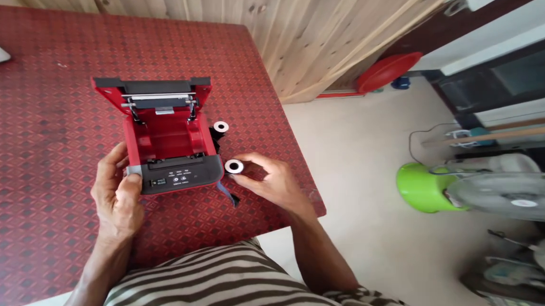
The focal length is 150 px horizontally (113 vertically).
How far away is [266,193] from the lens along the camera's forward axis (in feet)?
0.808

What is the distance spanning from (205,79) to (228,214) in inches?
11.73

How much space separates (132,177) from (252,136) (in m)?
0.269

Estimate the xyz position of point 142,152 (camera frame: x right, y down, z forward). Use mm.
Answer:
(-191, -1, 182)

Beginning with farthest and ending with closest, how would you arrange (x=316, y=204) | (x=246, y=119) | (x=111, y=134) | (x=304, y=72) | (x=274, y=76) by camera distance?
(x=304, y=72) → (x=274, y=76) → (x=316, y=204) → (x=246, y=119) → (x=111, y=134)

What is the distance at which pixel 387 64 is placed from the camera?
1731 mm

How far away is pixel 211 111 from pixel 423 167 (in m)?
2.391

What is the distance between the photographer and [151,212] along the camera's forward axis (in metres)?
0.212

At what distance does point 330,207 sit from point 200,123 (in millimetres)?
1789

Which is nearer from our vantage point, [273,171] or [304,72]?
[273,171]

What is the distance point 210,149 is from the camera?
215 mm

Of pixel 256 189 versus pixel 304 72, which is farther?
pixel 304 72

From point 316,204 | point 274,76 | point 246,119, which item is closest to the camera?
point 246,119

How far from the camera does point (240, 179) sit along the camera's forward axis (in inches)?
9.68

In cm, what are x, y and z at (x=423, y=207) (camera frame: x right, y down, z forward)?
(129.1, 67.1, 201.2)

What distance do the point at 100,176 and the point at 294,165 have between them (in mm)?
371

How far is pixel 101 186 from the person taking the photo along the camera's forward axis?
0.124 meters

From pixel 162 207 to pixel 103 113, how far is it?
265 mm

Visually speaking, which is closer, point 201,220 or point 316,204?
point 201,220

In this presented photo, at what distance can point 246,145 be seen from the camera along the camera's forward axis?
1.143 ft

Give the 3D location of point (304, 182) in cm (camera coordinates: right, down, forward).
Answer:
(6.7, 8.9, 40.4)

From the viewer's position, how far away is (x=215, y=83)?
1.152ft

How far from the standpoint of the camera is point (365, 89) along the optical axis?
6.401ft
